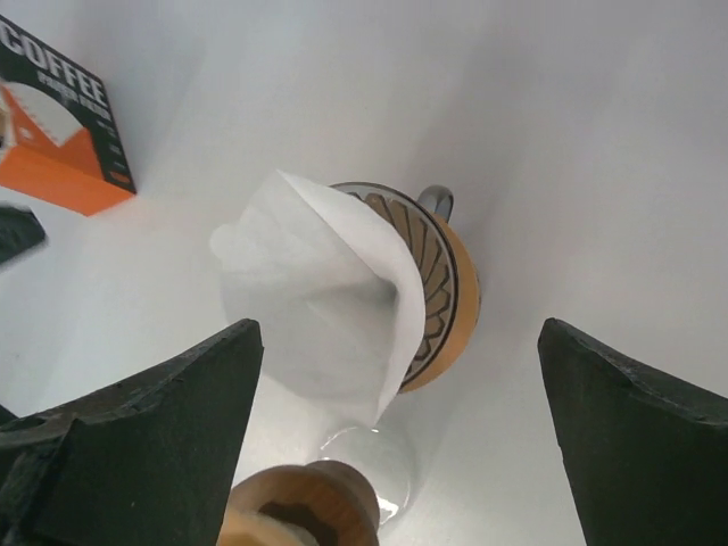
the surface at (660, 420) depth (cm) = 8
the surface at (623, 374) camera range (cm) = 9
distance between the surface at (666, 30) and the surface at (623, 374) (cm) = 39
the surface at (87, 311) depth estimate (cm) = 49
the surface at (131, 338) or the surface at (425, 337) in front = surface at (425, 337)
